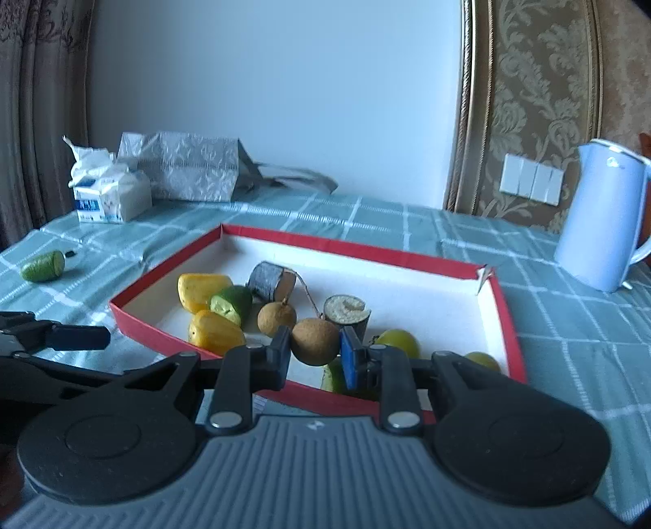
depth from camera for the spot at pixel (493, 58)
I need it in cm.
I'd estimate 48 cm.
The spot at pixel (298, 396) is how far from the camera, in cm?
The spot at pixel (298, 396) sits about 17 cm away.
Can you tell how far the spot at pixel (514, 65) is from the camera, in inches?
Looks like 18 in.
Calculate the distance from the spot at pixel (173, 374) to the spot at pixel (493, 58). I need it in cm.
About 76 cm.
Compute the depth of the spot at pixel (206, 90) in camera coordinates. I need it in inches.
Close to 29 in.
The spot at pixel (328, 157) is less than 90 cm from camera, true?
Yes.
